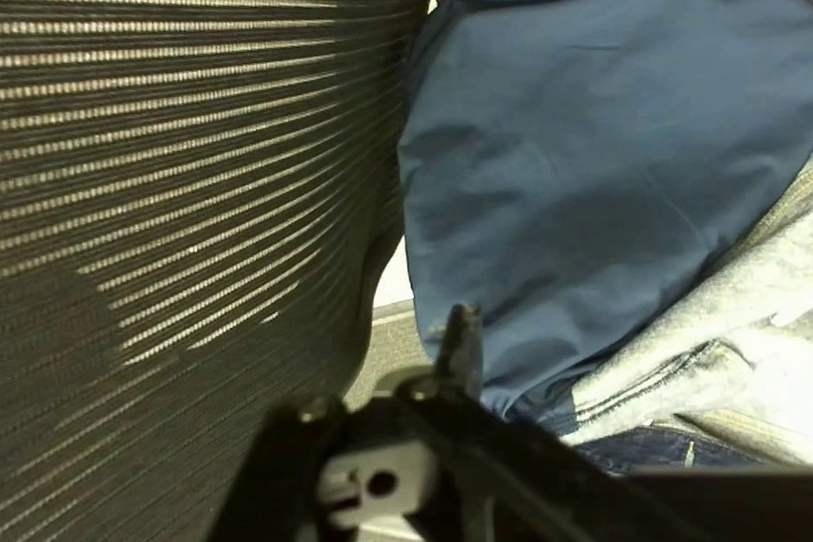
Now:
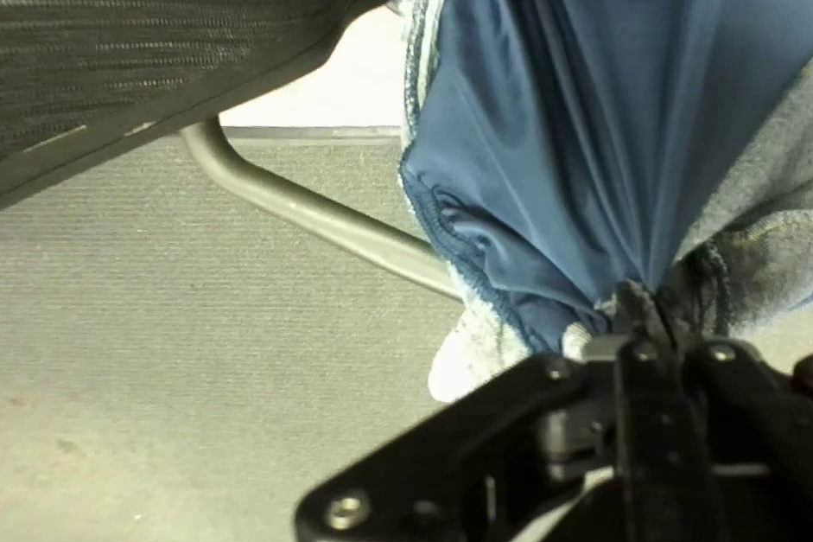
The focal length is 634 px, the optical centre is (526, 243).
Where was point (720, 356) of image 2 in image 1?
on the gripper
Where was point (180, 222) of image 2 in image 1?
hidden
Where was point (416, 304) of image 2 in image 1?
hidden
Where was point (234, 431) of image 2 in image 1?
out of view
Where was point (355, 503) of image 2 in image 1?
on the gripper
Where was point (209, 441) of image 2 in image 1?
out of view
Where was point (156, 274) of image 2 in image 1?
hidden
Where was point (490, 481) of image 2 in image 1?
on the gripper
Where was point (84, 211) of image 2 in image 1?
hidden
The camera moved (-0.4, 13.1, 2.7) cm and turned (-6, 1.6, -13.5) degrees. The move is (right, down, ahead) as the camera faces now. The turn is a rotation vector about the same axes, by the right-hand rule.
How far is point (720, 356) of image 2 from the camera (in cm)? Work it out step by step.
In image 1: it moves with the camera, so can't triangulate
Depth by eye ≈ 12.5 cm
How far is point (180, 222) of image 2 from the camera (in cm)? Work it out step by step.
In image 1: hidden, so can't triangulate
Depth by eye ≈ 121.5 cm
